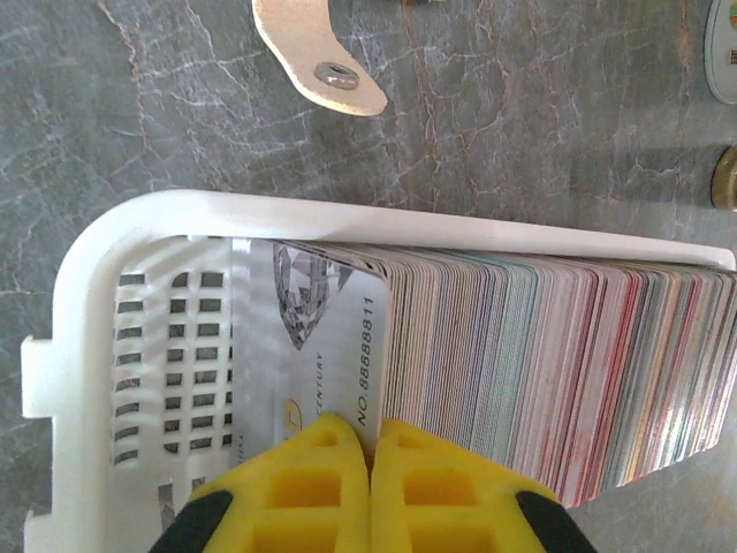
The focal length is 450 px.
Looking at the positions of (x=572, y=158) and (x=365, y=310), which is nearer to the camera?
(x=365, y=310)

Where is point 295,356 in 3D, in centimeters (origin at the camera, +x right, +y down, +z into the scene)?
(-1.8, 1.9, 10.4)

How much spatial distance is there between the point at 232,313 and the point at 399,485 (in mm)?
83

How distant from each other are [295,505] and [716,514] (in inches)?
20.71

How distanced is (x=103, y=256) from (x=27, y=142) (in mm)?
47

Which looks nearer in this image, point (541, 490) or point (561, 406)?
point (541, 490)

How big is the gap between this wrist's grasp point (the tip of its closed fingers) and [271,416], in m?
0.036

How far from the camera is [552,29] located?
173mm

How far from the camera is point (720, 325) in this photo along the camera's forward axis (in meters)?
0.183

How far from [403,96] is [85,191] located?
9.6cm

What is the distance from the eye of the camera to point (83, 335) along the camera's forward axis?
0.078m

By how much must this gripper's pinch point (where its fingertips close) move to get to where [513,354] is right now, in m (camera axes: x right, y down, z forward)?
(0.036, -0.014, 0.023)

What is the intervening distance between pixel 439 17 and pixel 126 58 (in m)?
0.096

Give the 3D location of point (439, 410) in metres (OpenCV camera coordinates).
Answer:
(0.016, 0.032, 0.106)

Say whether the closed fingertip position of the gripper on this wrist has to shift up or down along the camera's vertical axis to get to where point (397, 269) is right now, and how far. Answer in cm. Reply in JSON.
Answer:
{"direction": "up", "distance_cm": 3.6}

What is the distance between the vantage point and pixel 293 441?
79mm

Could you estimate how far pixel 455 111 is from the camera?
6.25 inches

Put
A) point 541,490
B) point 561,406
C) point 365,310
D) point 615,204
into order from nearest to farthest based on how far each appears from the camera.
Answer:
point 541,490 < point 365,310 < point 561,406 < point 615,204

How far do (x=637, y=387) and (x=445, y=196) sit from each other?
9.6cm

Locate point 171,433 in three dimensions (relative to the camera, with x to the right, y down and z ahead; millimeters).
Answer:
(-60, 48, 133)

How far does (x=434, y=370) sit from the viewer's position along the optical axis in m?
0.102

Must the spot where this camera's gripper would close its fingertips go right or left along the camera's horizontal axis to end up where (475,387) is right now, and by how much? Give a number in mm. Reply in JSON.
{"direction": "right", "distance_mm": 25}

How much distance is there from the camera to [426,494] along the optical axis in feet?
0.238

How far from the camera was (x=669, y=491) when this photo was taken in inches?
13.77

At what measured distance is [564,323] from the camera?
0.414 ft

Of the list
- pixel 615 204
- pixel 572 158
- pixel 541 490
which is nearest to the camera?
pixel 541 490

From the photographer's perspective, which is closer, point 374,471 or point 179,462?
point 374,471
